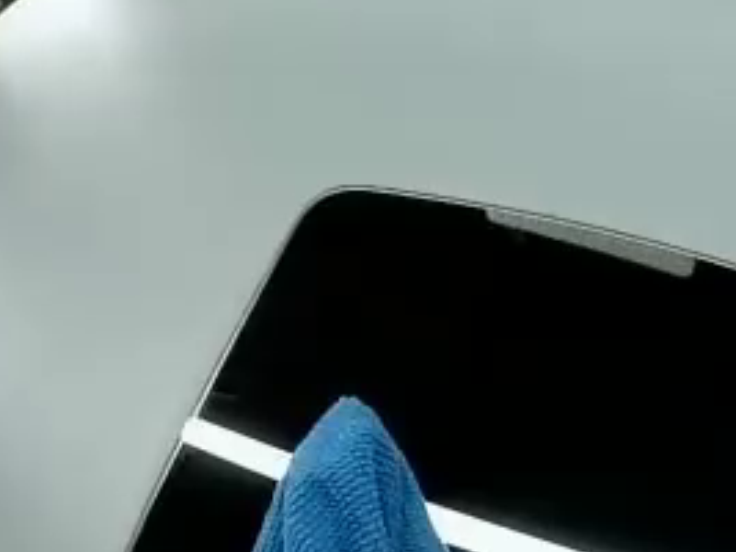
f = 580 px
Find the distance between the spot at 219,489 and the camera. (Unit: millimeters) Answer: 147 millimeters
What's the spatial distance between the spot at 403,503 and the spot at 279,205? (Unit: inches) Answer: 5.3 inches
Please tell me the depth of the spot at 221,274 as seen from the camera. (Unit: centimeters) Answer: 20.0 centimeters
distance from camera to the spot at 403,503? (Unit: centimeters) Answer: 11.0 centimeters
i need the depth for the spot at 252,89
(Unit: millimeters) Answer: 275 millimeters
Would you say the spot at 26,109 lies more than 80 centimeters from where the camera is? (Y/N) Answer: N
